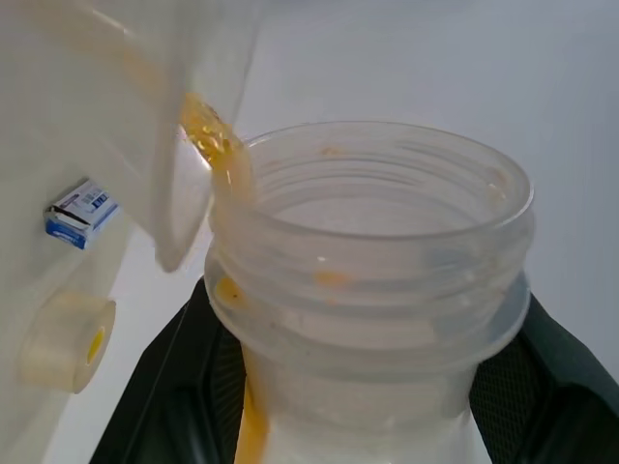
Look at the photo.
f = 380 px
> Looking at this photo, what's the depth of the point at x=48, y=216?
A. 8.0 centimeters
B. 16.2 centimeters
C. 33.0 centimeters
C
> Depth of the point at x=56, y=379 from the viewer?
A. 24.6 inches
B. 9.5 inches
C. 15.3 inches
C
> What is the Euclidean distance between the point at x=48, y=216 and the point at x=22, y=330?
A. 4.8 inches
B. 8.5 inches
A
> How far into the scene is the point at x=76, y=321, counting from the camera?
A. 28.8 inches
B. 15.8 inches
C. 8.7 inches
B
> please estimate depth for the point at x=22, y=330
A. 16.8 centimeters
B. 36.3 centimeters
B
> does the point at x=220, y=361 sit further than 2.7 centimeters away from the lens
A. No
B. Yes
B
